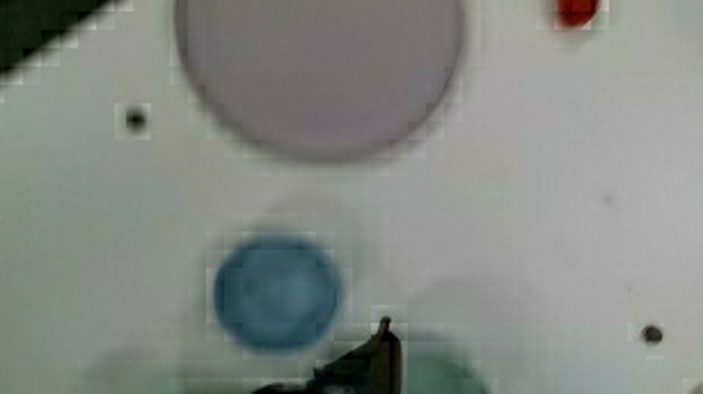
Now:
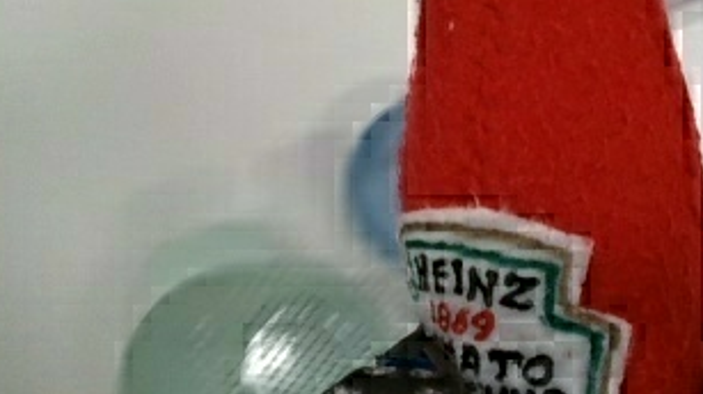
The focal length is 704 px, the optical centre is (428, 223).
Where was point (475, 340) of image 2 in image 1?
moved
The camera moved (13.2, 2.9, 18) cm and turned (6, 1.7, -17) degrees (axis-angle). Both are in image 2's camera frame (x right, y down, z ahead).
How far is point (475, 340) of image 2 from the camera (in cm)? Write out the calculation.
Match in image 1: it moved, so can't triangulate
Depth by eye ≈ 13.6 cm
